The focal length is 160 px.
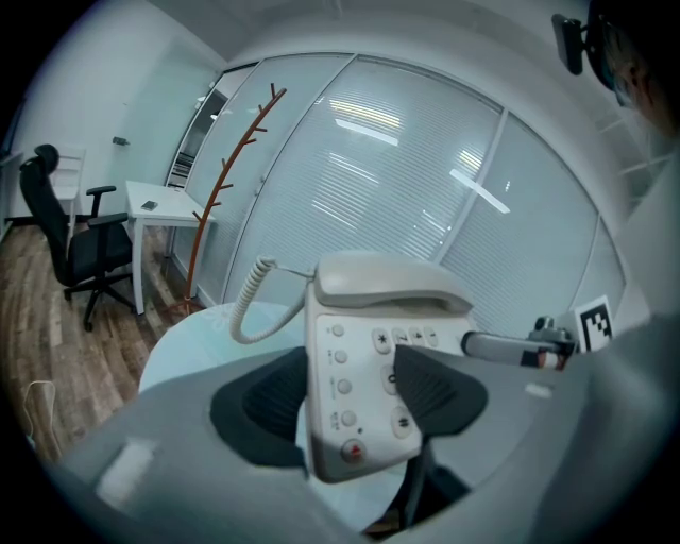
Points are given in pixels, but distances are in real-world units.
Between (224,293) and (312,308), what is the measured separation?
51.53 inches

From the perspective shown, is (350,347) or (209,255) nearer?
(350,347)

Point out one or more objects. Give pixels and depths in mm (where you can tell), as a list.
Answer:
- telephone (356, 351): 98 mm
- coat stand (230, 169)
- handset (389, 282): 113 mm
- coiled cord (240, 304)
- black office chair (74, 249)
- white desk (159, 202)

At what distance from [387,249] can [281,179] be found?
738mm

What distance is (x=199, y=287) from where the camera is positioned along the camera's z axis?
3.742ft

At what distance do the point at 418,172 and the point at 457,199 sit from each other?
23.5 cm

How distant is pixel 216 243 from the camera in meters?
1.02

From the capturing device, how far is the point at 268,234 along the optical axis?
906 mm

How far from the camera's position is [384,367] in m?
0.10

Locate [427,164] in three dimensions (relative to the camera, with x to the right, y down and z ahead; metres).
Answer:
(0.419, -0.544, 0.662)

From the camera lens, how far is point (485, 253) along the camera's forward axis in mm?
648

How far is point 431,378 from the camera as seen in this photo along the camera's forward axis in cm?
6.3

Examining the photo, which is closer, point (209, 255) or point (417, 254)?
point (417, 254)

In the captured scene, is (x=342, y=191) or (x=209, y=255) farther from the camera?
(x=209, y=255)

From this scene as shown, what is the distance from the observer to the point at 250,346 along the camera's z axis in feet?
1.51

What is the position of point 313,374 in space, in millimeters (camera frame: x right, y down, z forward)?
(-18, 61, 85)

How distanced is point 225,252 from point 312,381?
126.1cm

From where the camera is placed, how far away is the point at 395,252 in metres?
0.76
